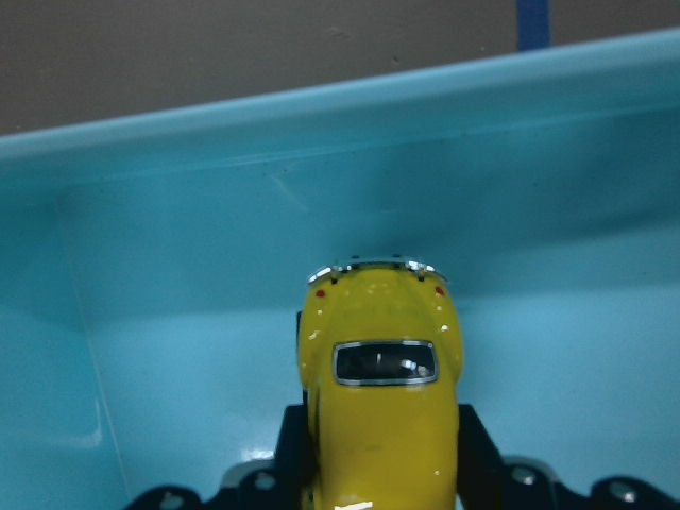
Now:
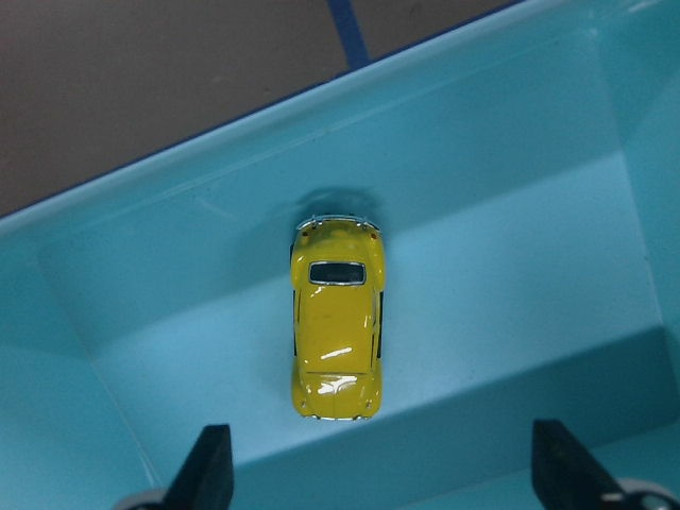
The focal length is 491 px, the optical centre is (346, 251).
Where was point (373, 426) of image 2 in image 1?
out of view
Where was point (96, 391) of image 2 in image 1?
[84, 375]
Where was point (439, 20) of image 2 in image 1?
[666, 19]
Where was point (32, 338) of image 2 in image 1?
[22, 295]
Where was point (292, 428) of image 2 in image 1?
hidden
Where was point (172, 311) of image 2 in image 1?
[199, 308]
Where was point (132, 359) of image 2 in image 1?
[136, 350]
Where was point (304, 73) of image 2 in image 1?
[453, 49]
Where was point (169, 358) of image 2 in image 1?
[180, 362]
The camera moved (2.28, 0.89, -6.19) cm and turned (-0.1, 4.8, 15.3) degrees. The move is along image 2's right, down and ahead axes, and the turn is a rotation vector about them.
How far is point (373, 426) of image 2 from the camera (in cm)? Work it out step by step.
Match in image 1: out of view, so can't triangulate
Depth by eye ~ 27.6 cm
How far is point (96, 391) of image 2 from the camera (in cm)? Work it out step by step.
Match in image 1: (84, 375)
Lens distortion: small
With the camera's turn undone = (84, 375) rotated by (0.1, -4.8, -15.3) degrees = (74, 453)
Shift in y = 453 - 391 = 62 px
Pixels from centre = 453 - 251 = 202 px
Depth = (focal length * move down - pixels from centre * move ahead) / shift = (491 * 0.89 - 202 * (-6.19)) / 62 = (436.99 - (-1250.38)) / 62 = 1687.37 / 62 = 27.2 cm
